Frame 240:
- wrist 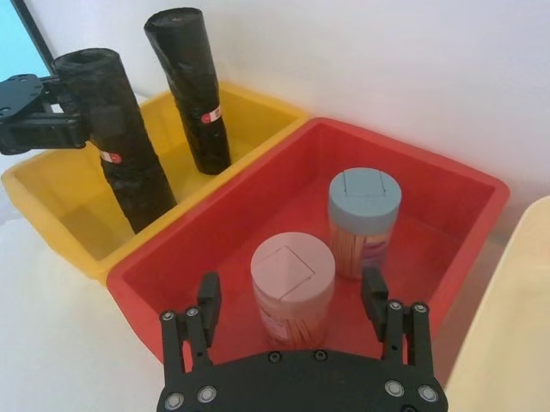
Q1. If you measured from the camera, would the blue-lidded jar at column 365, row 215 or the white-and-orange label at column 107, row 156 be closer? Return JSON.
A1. {"estimate": "blue-lidded jar"}

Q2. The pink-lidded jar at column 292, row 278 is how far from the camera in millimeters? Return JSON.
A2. {"estimate_mm": 188}

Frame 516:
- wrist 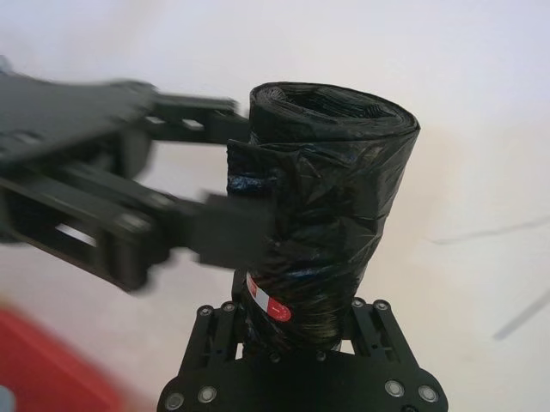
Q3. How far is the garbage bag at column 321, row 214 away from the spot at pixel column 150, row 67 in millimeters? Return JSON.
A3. {"estimate_mm": 244}

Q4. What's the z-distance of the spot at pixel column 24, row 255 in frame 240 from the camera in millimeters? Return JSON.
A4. {"estimate_mm": 319}

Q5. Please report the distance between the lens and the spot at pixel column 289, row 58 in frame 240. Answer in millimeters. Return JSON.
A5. {"estimate_mm": 331}

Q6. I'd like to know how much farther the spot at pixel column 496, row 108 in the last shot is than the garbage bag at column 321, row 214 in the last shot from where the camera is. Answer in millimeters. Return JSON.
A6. {"estimate_mm": 107}

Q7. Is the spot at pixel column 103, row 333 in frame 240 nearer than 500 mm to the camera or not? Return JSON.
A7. {"estimate": true}

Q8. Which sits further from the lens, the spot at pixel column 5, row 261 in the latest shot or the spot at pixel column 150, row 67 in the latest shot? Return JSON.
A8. {"estimate": "spot at pixel column 5, row 261 in the latest shot"}

